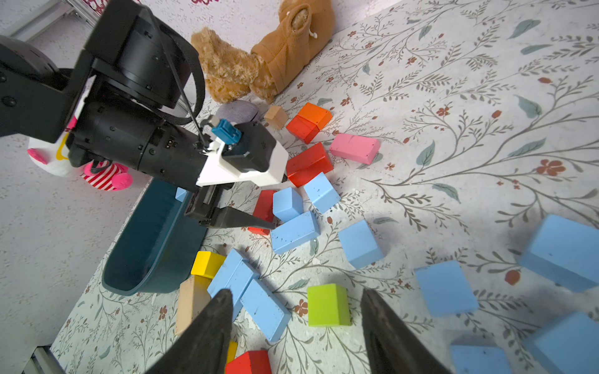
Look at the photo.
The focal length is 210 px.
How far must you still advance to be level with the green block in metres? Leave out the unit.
0.058

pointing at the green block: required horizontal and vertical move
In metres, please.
right 0.026, down 0.084

